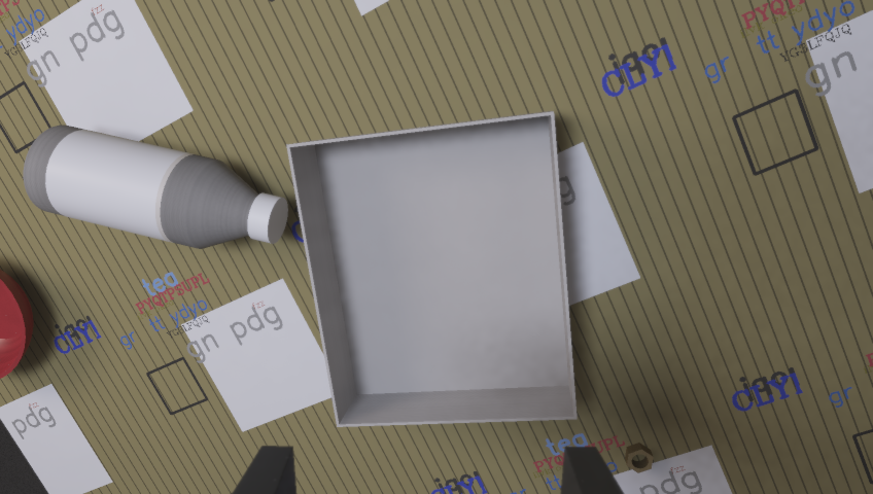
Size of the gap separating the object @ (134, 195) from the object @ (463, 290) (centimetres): 1.5
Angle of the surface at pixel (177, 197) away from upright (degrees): 74
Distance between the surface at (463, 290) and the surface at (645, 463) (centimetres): 17.1
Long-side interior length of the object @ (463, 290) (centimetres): 18.0
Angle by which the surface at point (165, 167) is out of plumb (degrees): 41
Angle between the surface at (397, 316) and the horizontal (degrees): 0
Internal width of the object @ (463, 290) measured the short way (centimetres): 15.0
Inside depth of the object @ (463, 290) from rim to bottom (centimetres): 4.0
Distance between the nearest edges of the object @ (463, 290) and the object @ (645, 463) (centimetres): 5.8
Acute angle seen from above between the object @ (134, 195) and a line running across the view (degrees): 11
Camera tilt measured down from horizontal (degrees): 74
